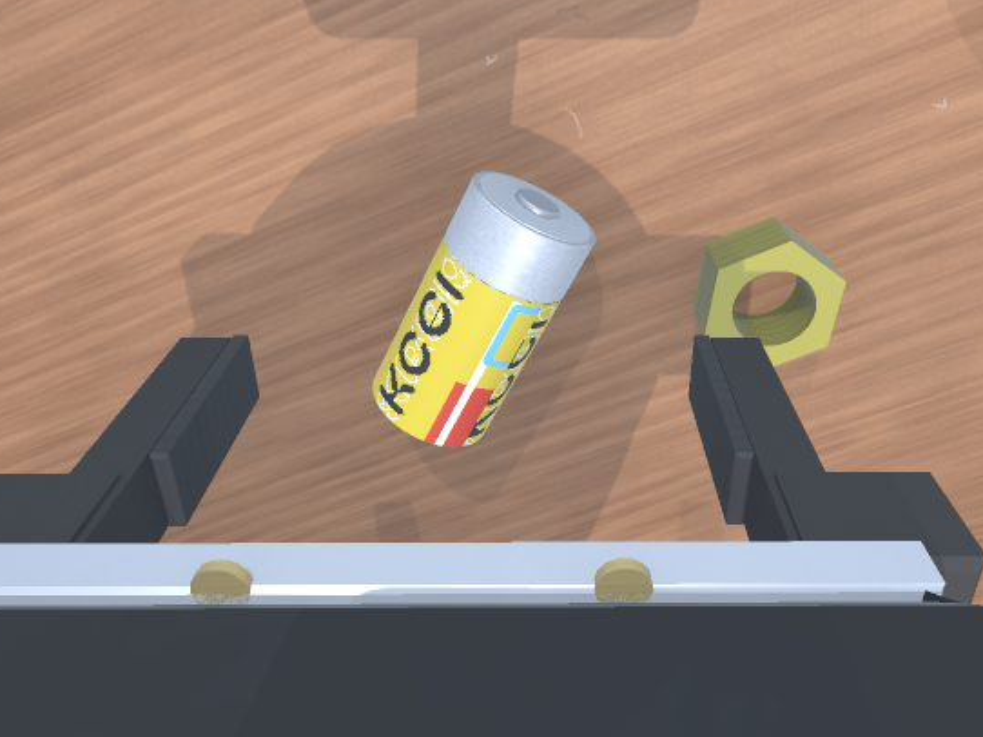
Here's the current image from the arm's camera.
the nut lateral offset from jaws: right: 2.4 in
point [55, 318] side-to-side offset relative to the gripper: left: 3.8 in
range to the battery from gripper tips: 1.1 in
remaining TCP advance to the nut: 1.9 in
